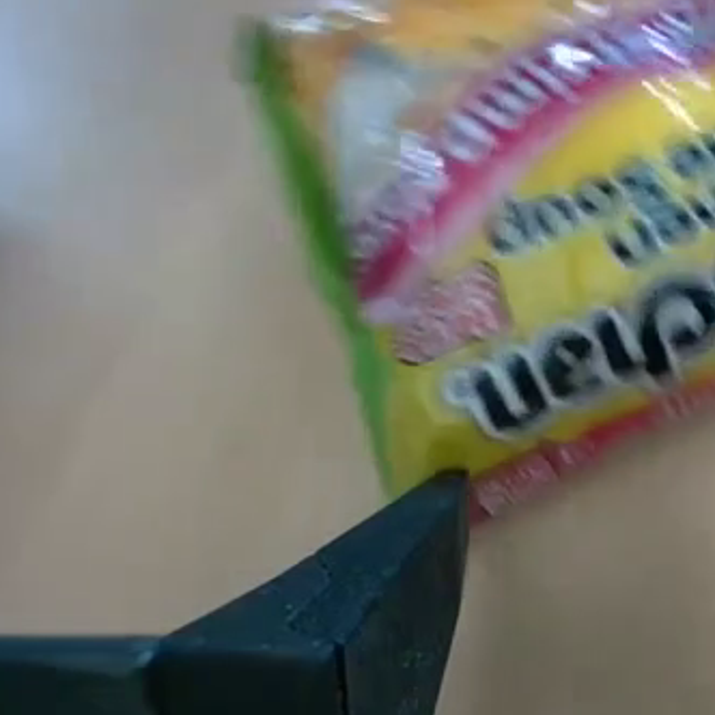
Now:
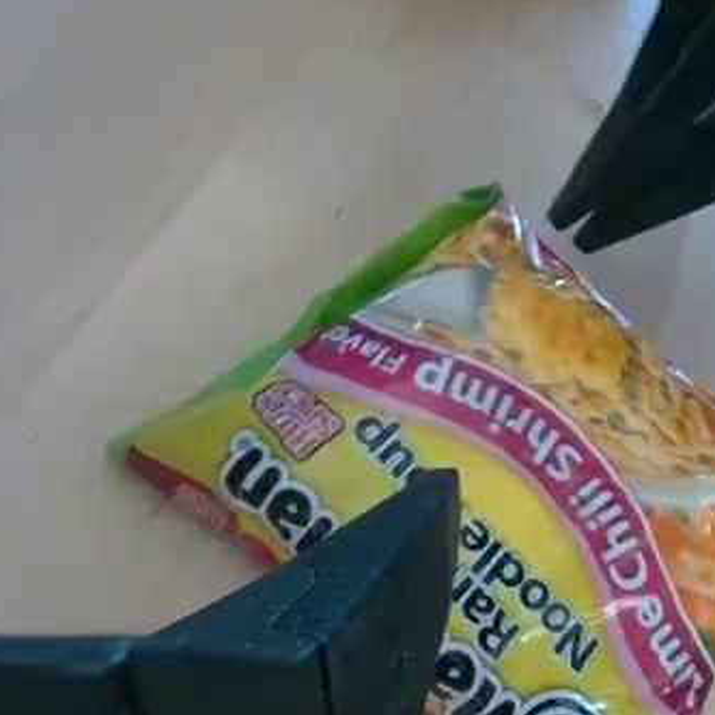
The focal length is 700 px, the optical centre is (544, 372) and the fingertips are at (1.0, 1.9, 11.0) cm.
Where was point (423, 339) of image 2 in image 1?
[420, 134]
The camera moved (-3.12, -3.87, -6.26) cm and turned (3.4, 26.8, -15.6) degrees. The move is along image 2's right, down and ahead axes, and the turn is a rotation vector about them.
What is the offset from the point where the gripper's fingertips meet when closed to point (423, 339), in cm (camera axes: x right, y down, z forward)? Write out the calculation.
Match in image 1: (420, 134)
Lens distortion: small
Without the rotation = (420, 134) rotated by (-3.4, -26.8, 15.6) degrees = (117, 60)
Shift in x = 117 - 423 = -306 px
Pixels from centre = 117 - 544 = -427 px
Depth = (focal length × move right - pixels from centre × move ahead) / shift = (700 × (-3.12) - (-427) × (-6.26)) / (-306) = (-2184 - 2673.02) / (-306) = -4857.02 / (-306) = 15.9 cm
Right of the camera = (x - centre x) × depth / focal length = (423 - 544) × 15.9 / 700 = -2.7 cm
Down from the camera = (y - centre y) × depth / focal length = (339 - 372) × 15.9 / 700 = -0.7 cm
Offset = (right, down, depth) - fingertips = (-2.7, -0.7, 15.9) - (1.0, 1.9, 11.0) = (-3.7, -2.6, 4.9) cm
If I closed now, would that point be between the fingertips? no
